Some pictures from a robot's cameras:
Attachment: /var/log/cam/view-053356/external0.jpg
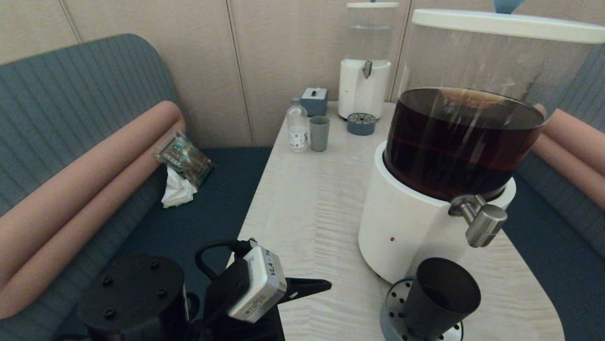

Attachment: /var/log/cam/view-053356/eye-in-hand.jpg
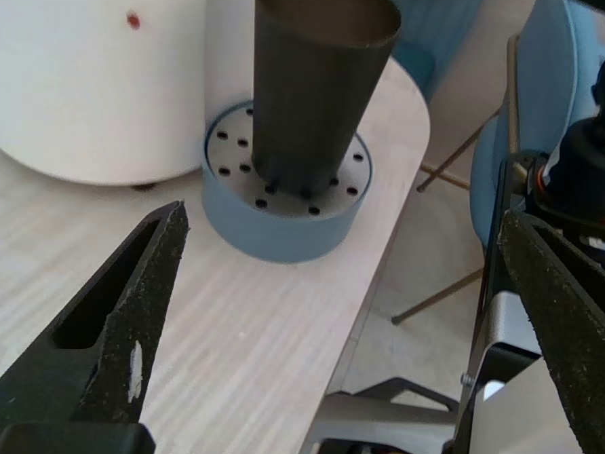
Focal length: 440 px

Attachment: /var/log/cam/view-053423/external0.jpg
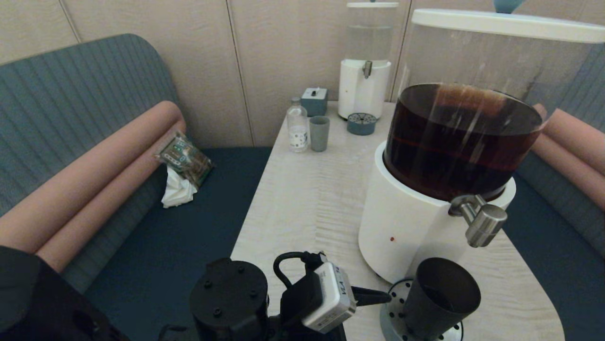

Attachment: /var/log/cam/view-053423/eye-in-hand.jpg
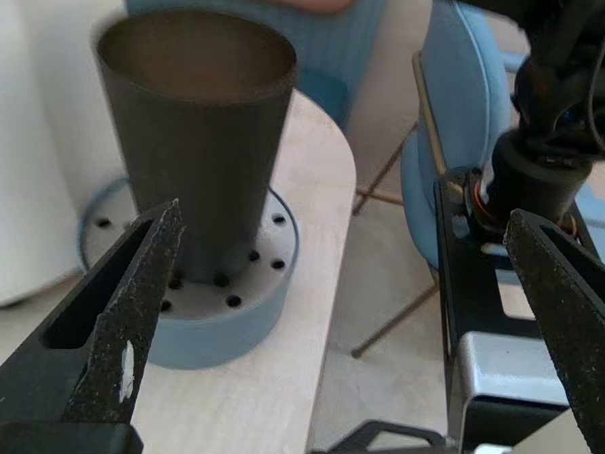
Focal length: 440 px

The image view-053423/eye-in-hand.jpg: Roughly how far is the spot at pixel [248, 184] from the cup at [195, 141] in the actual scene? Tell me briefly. Approximately 3.5 cm.
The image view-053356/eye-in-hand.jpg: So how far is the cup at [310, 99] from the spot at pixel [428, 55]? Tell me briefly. Straight line: 110.5 cm.
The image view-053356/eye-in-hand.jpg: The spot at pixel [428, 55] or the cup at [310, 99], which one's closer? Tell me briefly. Going with the cup at [310, 99].
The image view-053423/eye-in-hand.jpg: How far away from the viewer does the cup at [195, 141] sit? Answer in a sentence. It's about 15.8 cm away.
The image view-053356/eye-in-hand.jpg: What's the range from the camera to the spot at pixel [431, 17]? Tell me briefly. Looks like 114.4 cm.
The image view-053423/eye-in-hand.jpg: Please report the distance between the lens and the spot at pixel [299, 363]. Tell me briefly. Roughly 26.0 cm from the viewpoint.
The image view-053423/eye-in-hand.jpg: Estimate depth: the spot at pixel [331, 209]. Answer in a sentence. The camera is 36.1 cm from the spot at pixel [331, 209].
